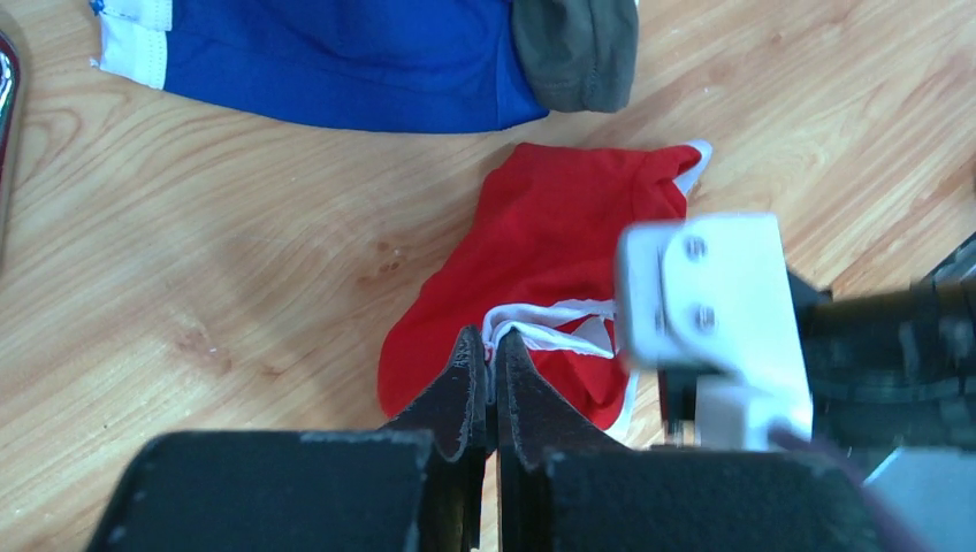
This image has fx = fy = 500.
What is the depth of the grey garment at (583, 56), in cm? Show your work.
Real span: about 5.1 cm
Edges: (518, 56), (635, 56)
Span in the image = 635 - 518 = 117 px
Distance = focal length * real span / span in the image = 500 * 5.1 / 117 = 21.8 cm
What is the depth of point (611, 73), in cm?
21.6
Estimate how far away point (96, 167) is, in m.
0.189
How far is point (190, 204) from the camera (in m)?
0.204
